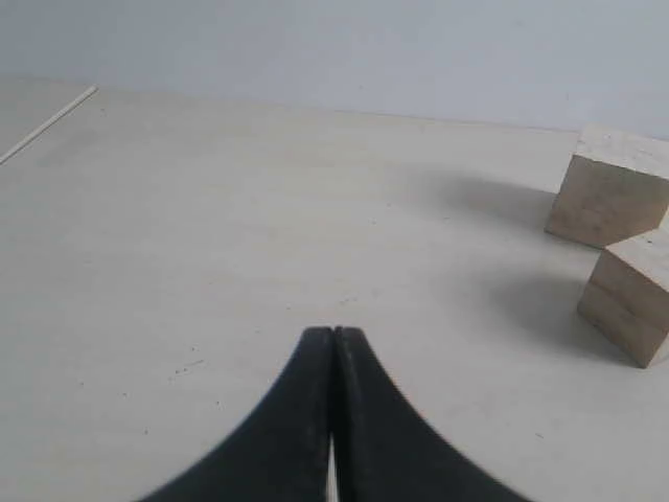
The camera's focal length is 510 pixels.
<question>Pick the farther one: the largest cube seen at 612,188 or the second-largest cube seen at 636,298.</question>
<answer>The largest cube</answer>
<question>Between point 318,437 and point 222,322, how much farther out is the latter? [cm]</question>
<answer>28.6 cm</answer>
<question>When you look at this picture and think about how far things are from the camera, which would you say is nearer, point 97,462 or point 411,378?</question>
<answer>Point 97,462</answer>
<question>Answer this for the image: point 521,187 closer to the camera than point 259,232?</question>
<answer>No</answer>
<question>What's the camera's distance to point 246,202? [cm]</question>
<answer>48.8 cm</answer>
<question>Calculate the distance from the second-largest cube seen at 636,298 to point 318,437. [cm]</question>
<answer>31.6 cm</answer>
